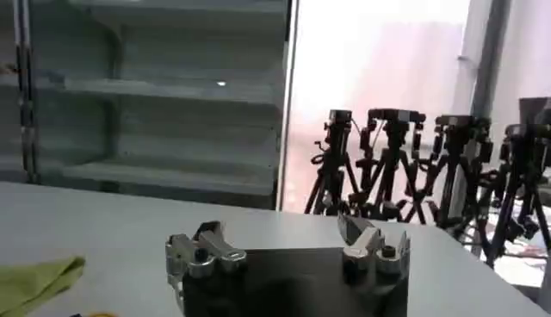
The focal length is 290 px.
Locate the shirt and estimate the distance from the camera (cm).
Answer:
(34, 280), 35.4 cm

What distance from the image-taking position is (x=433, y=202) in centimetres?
139.9

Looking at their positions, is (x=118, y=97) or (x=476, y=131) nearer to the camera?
(x=476, y=131)

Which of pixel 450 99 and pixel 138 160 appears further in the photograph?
pixel 450 99

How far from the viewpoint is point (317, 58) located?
1576mm

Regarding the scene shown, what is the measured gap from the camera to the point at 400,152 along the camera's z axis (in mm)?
1253

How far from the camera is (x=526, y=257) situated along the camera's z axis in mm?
1619

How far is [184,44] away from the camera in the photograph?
1.464 metres

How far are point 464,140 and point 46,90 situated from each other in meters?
1.720

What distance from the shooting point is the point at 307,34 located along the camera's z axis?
1.551 metres

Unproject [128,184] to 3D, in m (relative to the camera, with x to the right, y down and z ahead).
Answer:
(-0.804, 0.110, 1.519)

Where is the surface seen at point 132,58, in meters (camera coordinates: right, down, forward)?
(-0.772, -0.557, 1.490)

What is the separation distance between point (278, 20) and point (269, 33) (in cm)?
19.6

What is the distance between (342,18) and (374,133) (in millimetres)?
686

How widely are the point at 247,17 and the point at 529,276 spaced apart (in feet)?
6.595

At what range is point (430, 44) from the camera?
156.5 cm

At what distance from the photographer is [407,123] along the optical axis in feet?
4.044

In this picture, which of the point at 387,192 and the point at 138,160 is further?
the point at 138,160
